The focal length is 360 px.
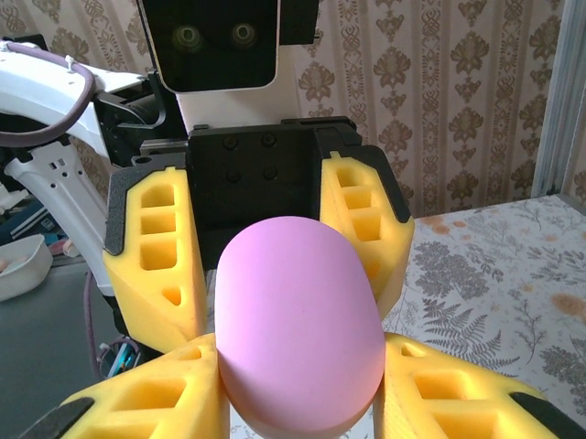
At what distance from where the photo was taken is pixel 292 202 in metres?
0.167

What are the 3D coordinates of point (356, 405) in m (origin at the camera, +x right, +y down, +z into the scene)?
(0.013, 0.039, 0.074)

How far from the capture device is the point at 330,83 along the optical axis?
2.212 feet

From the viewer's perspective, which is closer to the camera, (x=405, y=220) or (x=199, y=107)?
(x=405, y=220)

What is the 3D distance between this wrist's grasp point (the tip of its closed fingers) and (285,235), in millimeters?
32

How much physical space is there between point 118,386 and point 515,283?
60.6 cm

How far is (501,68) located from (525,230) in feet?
1.009

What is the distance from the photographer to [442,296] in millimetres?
546

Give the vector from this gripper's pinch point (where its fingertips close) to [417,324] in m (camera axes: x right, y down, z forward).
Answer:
(0.174, 0.116, 0.420)

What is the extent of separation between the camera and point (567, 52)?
2.091 ft

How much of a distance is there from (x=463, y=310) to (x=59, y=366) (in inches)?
24.97

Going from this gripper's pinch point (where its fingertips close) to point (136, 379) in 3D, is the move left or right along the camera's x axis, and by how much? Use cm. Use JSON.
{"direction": "left", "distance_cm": 3.3}

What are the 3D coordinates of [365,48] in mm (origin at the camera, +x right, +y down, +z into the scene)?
(127, -310, 644)

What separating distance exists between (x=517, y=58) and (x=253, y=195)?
0.718 meters

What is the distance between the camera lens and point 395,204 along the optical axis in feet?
0.406

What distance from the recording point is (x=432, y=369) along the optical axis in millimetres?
72

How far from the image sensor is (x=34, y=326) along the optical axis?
0.661m

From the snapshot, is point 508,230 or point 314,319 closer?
point 314,319

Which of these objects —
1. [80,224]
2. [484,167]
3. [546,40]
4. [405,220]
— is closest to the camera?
[405,220]

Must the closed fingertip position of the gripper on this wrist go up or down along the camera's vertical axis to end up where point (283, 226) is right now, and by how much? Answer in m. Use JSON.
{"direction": "up", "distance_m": 0.034}

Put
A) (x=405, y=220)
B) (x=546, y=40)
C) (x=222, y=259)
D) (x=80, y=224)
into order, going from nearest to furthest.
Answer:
1. (x=222, y=259)
2. (x=405, y=220)
3. (x=80, y=224)
4. (x=546, y=40)

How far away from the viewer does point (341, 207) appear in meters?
0.122

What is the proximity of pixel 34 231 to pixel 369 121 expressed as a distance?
2.950ft

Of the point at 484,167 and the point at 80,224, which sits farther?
the point at 484,167

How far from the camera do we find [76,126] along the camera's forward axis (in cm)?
29.2

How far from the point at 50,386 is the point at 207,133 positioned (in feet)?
1.936

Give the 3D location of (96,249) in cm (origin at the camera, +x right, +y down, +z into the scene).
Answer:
(-24.3, 3.7, 43.3)
